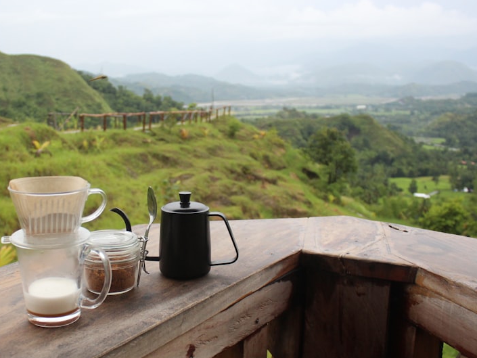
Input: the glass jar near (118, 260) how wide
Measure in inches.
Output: Looks like 3.4 inches.
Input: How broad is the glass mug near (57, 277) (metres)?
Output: Around 0.110 metres, I'd say.
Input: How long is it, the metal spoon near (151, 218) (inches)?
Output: 5.7 inches, roughly.
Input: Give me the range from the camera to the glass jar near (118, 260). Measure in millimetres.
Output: 694 millimetres or so.
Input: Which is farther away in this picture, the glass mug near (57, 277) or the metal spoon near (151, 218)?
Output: The metal spoon, it's more distant.
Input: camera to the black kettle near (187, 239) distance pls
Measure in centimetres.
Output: Roughly 75.9 centimetres from the viewpoint.
